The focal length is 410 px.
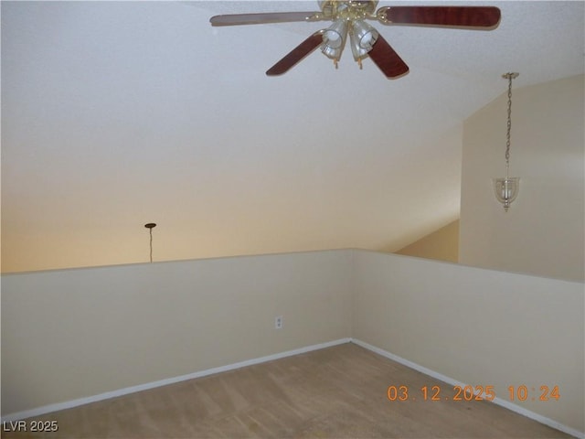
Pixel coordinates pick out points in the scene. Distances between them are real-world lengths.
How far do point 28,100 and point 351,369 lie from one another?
9.36 feet

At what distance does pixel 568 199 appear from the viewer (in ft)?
11.4

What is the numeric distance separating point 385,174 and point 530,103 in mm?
1524

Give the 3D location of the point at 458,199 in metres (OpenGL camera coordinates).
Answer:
(2.50, 0.30, -6.22)

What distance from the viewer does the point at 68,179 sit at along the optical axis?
3111 millimetres

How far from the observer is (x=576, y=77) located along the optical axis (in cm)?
337

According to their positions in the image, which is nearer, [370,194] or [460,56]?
[460,56]

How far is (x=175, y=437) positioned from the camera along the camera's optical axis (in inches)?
91.7

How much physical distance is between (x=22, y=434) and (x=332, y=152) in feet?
10.1

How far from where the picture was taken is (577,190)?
3400 mm

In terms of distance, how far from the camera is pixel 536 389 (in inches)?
99.5

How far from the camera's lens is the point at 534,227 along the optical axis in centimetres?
376

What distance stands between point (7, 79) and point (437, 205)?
541 cm

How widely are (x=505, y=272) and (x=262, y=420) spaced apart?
71.0 inches

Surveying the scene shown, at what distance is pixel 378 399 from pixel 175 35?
2619mm

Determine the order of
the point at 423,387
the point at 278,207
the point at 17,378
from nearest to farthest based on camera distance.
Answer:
the point at 17,378 < the point at 423,387 < the point at 278,207

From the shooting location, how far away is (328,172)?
417cm

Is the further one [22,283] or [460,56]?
[460,56]

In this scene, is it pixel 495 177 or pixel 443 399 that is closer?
pixel 443 399

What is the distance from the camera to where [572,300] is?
93.1 inches

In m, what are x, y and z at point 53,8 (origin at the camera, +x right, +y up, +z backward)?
(-1.17, 1.03, -2.02)

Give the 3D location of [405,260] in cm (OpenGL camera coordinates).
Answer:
(91, -33, -331)

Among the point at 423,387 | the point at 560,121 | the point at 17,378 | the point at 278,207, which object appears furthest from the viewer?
the point at 278,207
